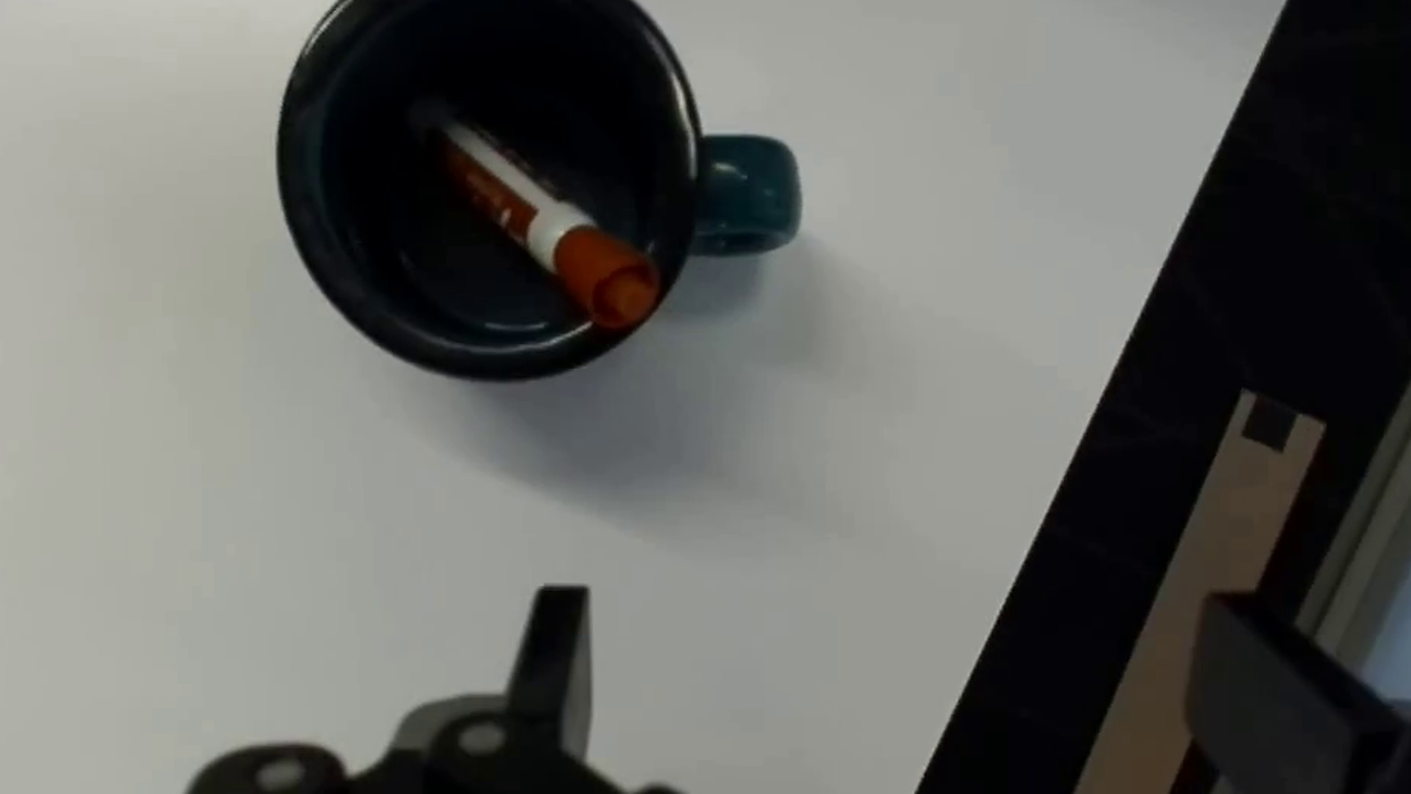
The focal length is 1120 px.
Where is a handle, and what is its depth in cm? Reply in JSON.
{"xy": [751, 181], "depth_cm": 28.7}
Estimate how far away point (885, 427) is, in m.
0.380
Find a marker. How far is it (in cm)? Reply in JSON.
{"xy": [609, 276], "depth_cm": 25.5}
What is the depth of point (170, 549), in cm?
36.7
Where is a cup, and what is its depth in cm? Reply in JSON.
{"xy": [500, 31], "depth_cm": 29.1}
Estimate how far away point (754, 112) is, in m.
0.362
